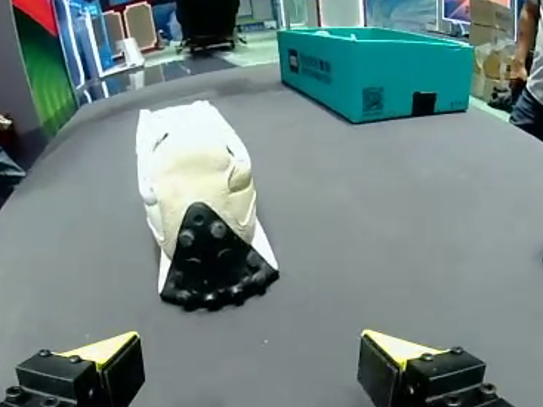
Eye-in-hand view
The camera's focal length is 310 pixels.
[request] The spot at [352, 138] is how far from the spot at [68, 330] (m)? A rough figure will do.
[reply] 0.43m.
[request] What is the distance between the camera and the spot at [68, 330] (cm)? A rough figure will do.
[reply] 20cm.
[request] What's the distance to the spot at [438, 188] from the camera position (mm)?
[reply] 326mm.
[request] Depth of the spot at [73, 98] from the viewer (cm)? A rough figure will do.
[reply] 493cm.
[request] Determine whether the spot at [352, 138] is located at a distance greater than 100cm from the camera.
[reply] No.
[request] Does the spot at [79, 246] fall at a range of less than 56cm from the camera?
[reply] Yes.
